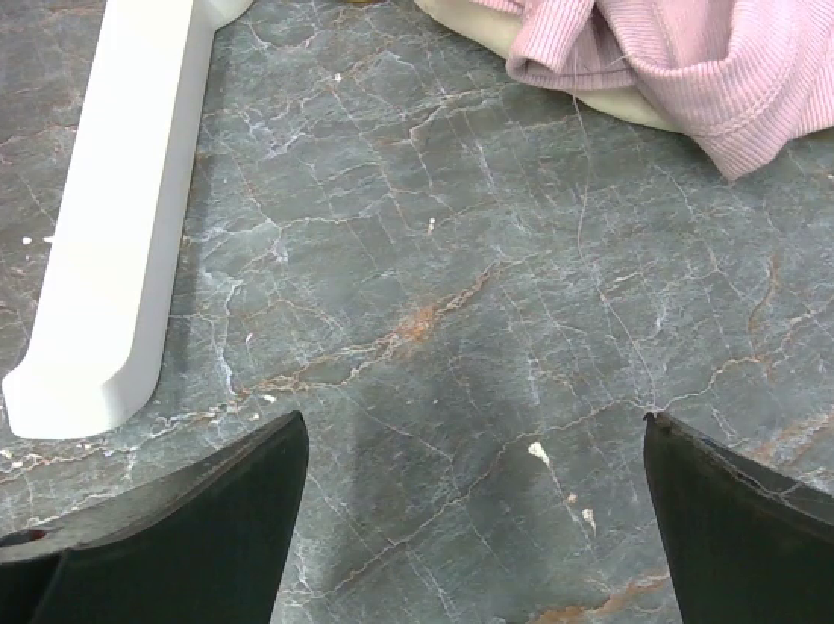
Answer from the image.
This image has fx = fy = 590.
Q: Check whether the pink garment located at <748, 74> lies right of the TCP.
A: yes
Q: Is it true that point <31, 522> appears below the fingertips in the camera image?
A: Yes.
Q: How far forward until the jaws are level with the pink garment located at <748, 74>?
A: About 87 millimeters.
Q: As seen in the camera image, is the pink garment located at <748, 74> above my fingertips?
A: Yes.
